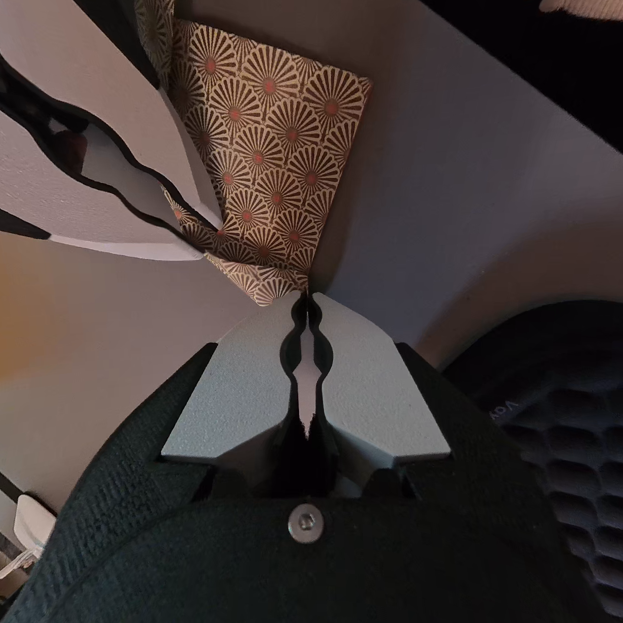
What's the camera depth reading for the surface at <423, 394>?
The z-distance from the camera to the surface at <423, 394> is 77 mm.
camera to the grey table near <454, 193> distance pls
The depth of the grey table near <454, 193> is 113 mm.
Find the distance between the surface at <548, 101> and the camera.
The range from the camera to the surface at <548, 101> is 97 mm.
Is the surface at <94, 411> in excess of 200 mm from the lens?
Yes.
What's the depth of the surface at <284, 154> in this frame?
The camera is separated from the surface at <284, 154> by 128 mm.
